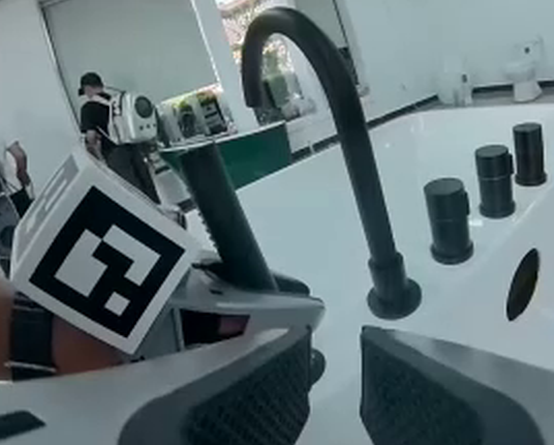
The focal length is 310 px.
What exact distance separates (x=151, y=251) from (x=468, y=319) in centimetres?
31.5

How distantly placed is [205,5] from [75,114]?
1.784 meters

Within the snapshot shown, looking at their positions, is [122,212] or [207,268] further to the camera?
[207,268]

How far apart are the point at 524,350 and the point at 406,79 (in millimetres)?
4451

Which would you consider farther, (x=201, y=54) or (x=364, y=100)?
(x=364, y=100)

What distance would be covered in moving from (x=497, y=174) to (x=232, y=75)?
3.438m

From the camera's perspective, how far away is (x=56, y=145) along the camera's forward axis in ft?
9.119

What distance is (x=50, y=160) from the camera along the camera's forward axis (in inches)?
109.79

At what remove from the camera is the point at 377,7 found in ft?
11.582

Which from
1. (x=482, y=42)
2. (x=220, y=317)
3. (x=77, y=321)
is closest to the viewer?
(x=77, y=321)

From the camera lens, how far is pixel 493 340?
33.5 cm

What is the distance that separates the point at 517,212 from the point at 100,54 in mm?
3692

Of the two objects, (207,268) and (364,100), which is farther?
(364,100)

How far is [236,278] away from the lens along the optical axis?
0.222m

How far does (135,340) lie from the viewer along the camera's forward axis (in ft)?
0.481

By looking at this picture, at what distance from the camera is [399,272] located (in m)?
0.270

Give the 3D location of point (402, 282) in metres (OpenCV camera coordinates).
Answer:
(0.114, 0.058, 0.273)

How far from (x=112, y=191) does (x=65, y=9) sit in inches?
151.36

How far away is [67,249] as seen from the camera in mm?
129

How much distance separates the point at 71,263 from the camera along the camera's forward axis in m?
0.130

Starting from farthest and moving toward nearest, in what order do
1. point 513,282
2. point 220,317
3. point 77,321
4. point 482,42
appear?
point 482,42
point 513,282
point 220,317
point 77,321

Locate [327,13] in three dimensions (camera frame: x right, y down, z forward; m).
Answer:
(0.582, -2.724, 3.494)

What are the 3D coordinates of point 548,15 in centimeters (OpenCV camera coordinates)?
(299.7, -229.6, 220.1)
